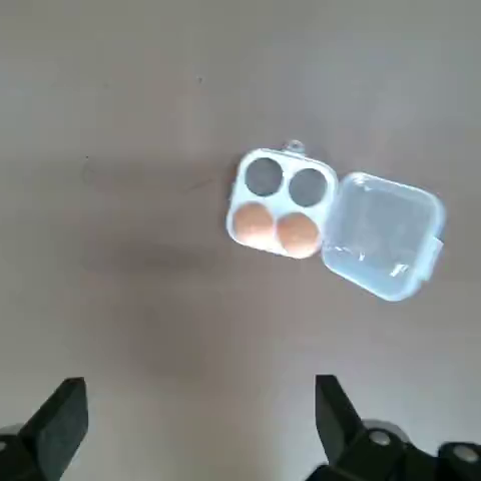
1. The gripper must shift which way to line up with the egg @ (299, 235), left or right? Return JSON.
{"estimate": "right"}
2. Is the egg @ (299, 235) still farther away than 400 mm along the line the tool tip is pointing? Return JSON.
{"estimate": false}
